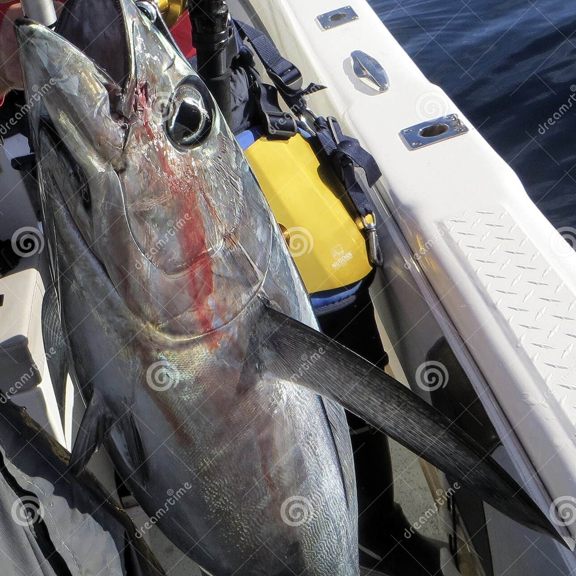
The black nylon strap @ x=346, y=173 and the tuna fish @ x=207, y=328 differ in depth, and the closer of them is the tuna fish.
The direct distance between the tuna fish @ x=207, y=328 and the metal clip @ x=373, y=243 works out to eighteen inches.
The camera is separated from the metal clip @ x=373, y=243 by forty-four inches.
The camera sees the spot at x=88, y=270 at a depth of twenty-seven inches.
